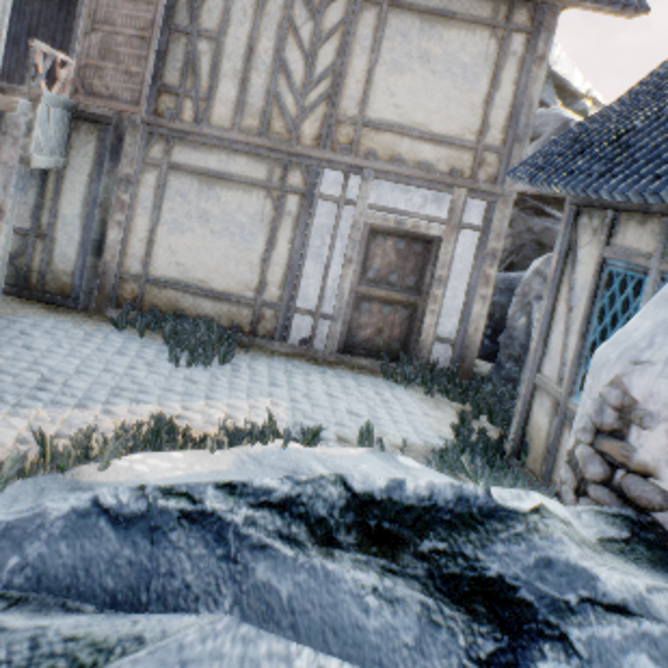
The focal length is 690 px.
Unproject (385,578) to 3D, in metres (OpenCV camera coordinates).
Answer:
(0.15, 0.79, 2.51)

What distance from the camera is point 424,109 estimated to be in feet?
33.1

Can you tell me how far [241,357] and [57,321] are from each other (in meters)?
2.64

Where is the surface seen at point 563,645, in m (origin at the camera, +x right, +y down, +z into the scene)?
(0.70, 0.95, 2.49)

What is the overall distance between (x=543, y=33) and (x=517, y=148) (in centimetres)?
170

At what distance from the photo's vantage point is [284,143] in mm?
9930

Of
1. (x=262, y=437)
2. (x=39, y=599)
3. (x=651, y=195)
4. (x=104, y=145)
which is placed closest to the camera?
(x=39, y=599)

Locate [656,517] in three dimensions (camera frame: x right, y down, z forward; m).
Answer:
(1.28, 0.71, 3.17)

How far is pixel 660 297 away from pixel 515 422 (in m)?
4.78

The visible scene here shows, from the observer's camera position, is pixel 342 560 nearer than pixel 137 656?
No

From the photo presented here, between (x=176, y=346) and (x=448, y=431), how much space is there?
3.56 meters

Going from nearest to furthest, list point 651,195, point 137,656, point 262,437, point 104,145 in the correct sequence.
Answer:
point 137,656 < point 651,195 < point 262,437 < point 104,145

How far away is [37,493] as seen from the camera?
431cm

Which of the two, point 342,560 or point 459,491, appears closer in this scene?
point 342,560

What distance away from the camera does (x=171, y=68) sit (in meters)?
9.51

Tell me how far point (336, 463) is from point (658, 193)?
3.20m

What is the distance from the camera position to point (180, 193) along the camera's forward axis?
9970mm

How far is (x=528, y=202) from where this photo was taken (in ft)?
45.6

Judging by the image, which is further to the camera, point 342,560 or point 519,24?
point 519,24

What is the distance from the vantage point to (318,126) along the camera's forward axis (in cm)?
998

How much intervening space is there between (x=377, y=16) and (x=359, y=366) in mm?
5220

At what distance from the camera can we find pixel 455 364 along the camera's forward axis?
36.2 feet

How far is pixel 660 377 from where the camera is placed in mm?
3201
